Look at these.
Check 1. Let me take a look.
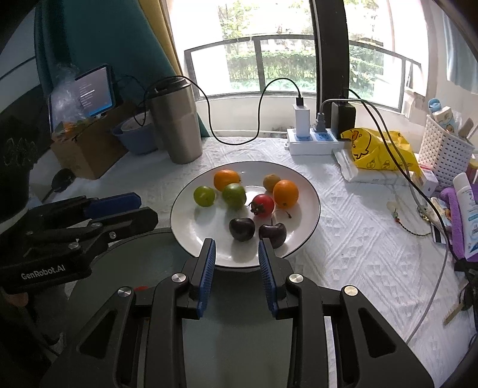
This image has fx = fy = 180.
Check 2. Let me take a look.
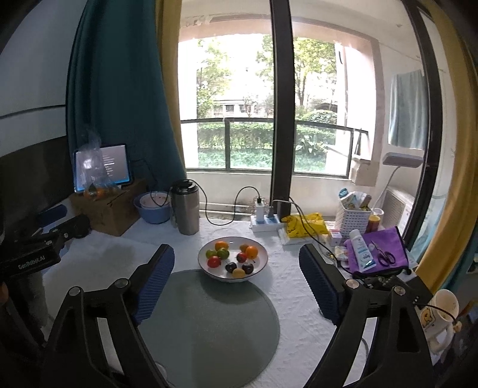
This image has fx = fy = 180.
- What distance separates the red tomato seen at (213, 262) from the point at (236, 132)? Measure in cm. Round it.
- about 187 cm
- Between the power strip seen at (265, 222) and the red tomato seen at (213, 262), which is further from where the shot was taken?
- the power strip
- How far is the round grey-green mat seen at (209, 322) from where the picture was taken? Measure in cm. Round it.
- about 29 cm
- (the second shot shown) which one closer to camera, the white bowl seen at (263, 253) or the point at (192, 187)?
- the white bowl seen at (263, 253)
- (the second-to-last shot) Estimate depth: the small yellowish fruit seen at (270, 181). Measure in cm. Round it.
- about 25 cm
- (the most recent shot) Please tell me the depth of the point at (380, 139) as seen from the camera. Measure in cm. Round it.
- about 160 cm
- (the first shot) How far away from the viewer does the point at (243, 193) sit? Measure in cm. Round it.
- about 23 cm
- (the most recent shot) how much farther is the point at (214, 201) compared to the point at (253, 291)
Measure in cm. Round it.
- about 185 cm
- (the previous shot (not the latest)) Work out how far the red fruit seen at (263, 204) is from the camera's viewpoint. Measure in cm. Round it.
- about 20 cm
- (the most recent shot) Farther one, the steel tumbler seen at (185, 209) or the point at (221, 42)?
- the point at (221, 42)
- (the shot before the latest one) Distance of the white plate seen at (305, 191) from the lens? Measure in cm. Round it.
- about 22 cm
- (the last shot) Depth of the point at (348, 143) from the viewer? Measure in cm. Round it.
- about 191 cm
